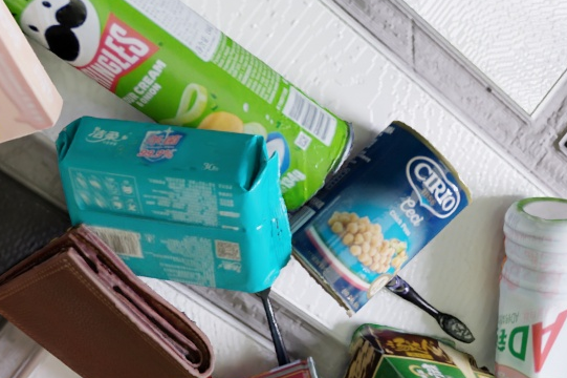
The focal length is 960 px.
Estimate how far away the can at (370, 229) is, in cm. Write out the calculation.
Edge pixels: (312, 275), (440, 152)
Real size across the view ≈ 11.6 cm
Size in pixels = √((440 − 312)² + (275 − 152)²) = 178 px
Depth = focal length × real size ÷ size in pixels = 960 × 11.6 ÷ 178 = 62.6 cm
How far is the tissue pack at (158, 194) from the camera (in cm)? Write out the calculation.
Edge pixels: (63, 190), (288, 216)
Real size across the view ≈ 13.4 cm
Size in pixels = √((288 − 63)² + (216 − 190)²) = 226 px
Depth = focal length × real size ÷ size in pixels = 960 × 13.4 ÷ 226 = 56.9 cm
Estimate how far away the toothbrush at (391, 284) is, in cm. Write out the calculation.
Edge pixels: (301, 216), (473, 342)
Real size across the view ≈ 15.1 cm
Size in pixels = √((473 − 301)² + (342 − 216)²) = 213 px
Depth = focal length × real size ÷ size in pixels = 960 × 15.1 ÷ 213 = 68.1 cm
